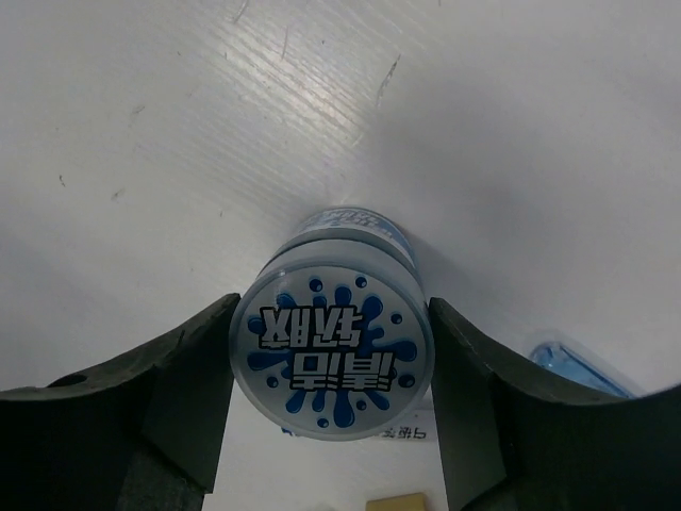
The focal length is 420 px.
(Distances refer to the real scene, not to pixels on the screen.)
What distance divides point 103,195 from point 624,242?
0.764 ft

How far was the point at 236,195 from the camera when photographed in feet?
0.610

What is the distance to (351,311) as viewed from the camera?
0.382ft

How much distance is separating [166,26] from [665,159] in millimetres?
210

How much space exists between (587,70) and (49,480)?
195 millimetres

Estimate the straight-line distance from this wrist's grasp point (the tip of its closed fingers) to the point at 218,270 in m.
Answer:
0.074

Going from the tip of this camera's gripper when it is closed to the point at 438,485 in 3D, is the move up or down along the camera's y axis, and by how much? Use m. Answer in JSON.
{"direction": "down", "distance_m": 0.027}

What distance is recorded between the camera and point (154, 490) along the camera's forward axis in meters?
0.068

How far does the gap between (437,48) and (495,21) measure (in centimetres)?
2.3

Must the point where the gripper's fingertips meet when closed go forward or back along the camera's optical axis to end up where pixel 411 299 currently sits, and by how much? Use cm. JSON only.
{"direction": "back", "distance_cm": 3.2}

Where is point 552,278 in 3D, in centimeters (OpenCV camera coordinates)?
(9.0, 1.2, 18.4)

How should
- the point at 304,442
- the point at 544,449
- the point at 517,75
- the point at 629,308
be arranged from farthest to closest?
the point at 304,442
the point at 629,308
the point at 517,75
the point at 544,449

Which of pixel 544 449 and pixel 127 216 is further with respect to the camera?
pixel 127 216

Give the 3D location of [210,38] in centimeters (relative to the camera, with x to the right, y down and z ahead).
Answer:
(-5.7, -8.7, 16.8)

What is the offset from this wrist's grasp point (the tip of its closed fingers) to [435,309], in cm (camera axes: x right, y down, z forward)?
(3.2, -0.2, -2.2)

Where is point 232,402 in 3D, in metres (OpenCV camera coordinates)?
(-0.029, 0.037, 0.102)

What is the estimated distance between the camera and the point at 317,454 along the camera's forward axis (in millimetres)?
222

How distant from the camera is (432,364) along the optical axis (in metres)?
0.087

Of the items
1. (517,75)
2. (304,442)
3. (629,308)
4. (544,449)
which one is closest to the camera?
(544,449)

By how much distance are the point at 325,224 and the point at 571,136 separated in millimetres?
106

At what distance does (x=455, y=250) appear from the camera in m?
0.185

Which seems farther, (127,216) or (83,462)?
(127,216)

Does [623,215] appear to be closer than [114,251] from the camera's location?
Yes

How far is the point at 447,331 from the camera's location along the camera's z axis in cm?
10.7

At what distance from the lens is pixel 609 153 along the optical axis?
16.8cm

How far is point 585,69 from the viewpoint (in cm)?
16.0

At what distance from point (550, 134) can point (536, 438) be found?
15.2 centimetres
